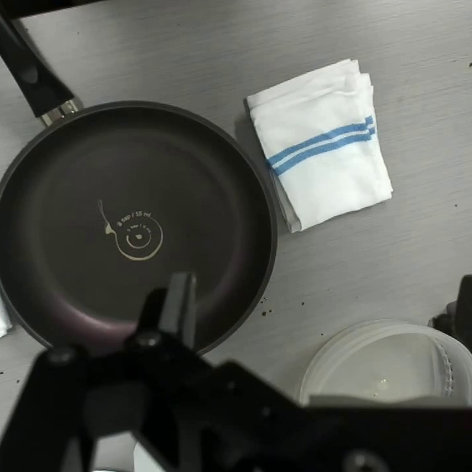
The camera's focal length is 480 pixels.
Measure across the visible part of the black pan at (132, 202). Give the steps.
Actual span ≈ 25.8 cm
Opposite edges: (0, 183), (250, 160)
Span in the image = √((250 − 0)² + (183 − 160)²) = 251 px
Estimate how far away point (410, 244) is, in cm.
65.3
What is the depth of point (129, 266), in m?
0.583
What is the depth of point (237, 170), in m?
0.556
